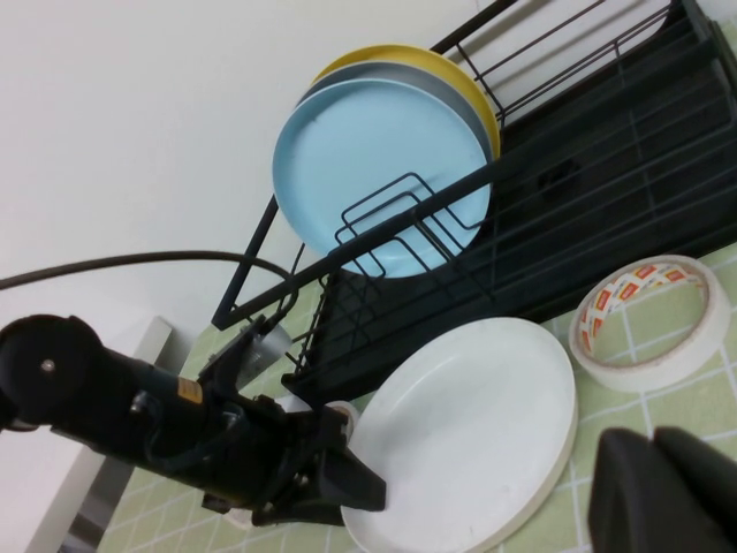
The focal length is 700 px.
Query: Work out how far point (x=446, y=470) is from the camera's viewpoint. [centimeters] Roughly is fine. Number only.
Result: 46
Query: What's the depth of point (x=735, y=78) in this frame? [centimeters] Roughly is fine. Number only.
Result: 43
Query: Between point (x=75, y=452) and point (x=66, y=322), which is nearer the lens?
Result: point (x=66, y=322)
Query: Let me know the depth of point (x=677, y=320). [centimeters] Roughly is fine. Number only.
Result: 42
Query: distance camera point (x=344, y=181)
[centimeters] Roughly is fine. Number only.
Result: 60
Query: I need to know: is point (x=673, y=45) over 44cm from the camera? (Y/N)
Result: Y
